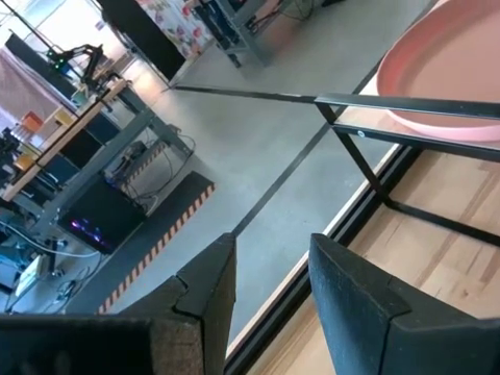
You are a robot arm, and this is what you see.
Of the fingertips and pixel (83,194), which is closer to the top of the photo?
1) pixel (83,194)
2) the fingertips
1)
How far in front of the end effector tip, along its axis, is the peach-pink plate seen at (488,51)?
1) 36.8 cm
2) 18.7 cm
2)
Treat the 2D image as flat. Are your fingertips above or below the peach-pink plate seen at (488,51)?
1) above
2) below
2)
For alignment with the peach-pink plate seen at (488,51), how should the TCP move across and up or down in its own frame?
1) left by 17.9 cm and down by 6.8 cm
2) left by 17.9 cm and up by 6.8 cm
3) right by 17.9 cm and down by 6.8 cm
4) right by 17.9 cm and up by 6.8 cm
4)
